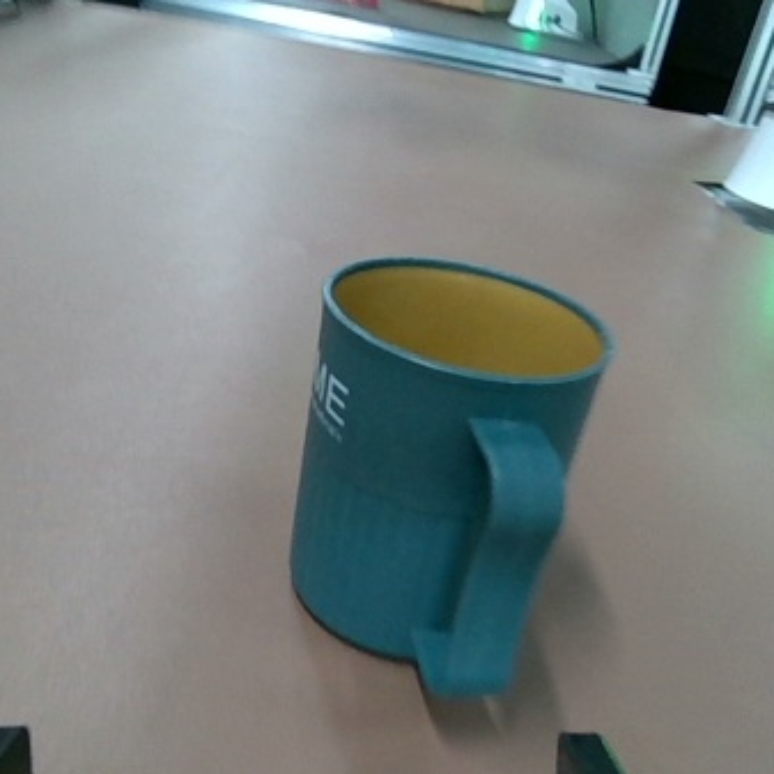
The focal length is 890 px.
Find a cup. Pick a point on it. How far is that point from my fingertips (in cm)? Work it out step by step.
Where the fingertips would meet: pixel (297, 746), depth ≈ 16.4 cm
Cup: pixel (455, 377), depth ≈ 21.1 cm
Ahead = object depth - fingertip depth = 21.1 - 16.4 = 4.7 cm
Right of the fingertips ≈ 3.5 cm
Down from the fingertips ≈ -7.0 cm
Distance = √(ahead² + right² + down²) = √(4.7² + 3.5² + (-7.0)²) = 9.1 cm
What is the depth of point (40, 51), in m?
1.016
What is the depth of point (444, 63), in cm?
192.1
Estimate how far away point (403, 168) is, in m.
0.801
